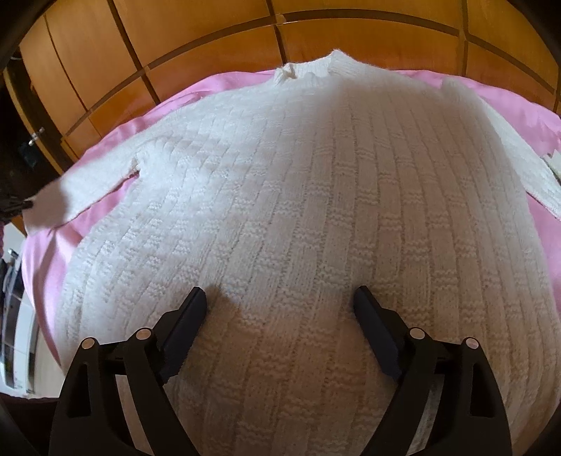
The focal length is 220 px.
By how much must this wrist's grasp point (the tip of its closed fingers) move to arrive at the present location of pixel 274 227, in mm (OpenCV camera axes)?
(-5, -41, 2)

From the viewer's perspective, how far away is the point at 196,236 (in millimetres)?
139

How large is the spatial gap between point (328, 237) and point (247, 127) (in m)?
0.154

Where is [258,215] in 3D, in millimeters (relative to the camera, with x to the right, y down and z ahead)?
(-14, -12, 138)

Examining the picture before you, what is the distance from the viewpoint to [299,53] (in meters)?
0.340

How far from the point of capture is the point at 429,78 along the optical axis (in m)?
0.246

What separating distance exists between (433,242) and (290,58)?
0.461 meters

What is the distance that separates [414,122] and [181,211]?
0.235 metres

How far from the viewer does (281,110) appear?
209 mm

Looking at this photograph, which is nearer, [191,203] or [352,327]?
[352,327]

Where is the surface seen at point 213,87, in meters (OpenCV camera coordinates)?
(-0.141, -0.310, 0.363)

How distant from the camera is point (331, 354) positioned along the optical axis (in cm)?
9.0

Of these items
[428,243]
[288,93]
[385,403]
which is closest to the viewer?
[385,403]

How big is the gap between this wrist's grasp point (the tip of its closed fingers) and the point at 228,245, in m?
0.044

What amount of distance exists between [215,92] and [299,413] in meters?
0.488

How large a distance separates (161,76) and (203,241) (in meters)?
0.573

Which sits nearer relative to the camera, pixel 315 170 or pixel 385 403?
pixel 385 403

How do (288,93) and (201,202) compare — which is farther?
(288,93)

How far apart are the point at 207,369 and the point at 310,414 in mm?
55

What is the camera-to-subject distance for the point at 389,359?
0.221 ft

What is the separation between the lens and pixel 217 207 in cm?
15.0

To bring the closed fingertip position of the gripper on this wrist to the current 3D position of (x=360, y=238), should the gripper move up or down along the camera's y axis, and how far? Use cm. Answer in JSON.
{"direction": "up", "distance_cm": 3.4}

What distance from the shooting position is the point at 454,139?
0.147 meters

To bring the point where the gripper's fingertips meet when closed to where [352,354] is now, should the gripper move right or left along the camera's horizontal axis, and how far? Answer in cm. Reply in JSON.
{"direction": "right", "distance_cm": 3.3}

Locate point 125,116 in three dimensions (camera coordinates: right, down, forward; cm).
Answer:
(-52.0, -39.7, 51.0)

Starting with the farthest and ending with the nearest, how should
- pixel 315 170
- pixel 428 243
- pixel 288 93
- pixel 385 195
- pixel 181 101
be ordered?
pixel 181 101 > pixel 288 93 > pixel 315 170 > pixel 385 195 > pixel 428 243

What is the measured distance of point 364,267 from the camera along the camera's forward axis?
0.366 ft
